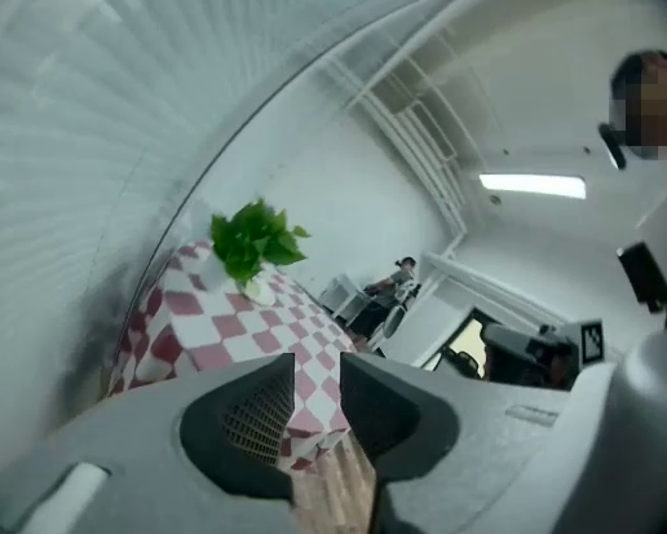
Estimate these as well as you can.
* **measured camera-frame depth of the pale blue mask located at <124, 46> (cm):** No pale blue mask visible.
